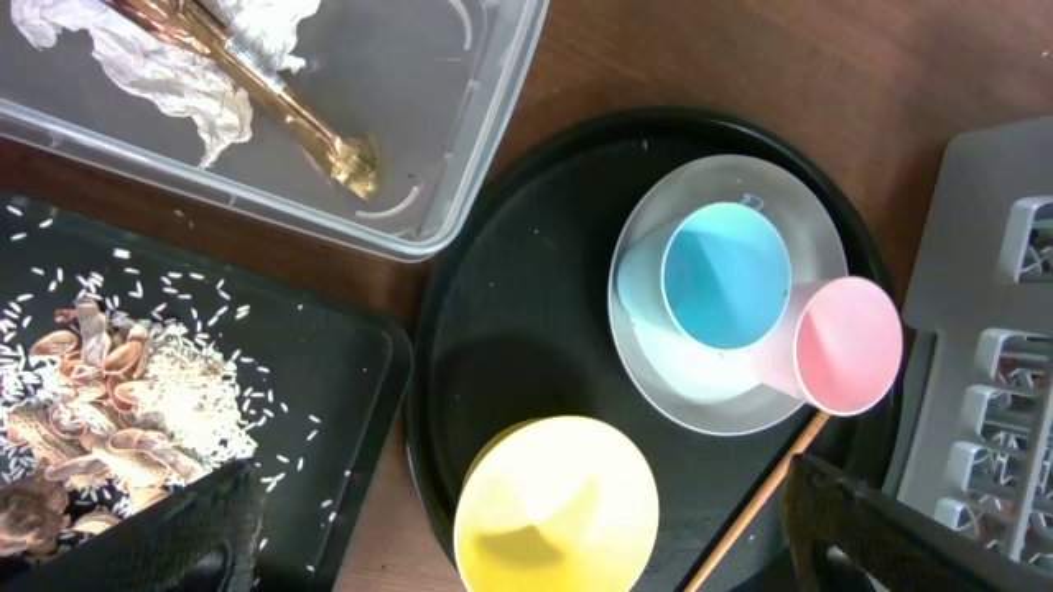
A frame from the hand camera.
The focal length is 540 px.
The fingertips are 9.3 inches off the table.
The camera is 12.9 inches above the table.
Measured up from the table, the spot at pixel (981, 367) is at 2.4 inches.
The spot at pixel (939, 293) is 0.9 inches above the table.
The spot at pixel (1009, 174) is 2.0 inches above the table.
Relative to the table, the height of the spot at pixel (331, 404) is 0.0 inches.
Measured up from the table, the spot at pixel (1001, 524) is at 3.3 inches.
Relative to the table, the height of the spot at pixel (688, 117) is 0.8 inches.
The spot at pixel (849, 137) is 0.0 inches above the table.
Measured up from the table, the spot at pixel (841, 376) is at 3.4 inches.
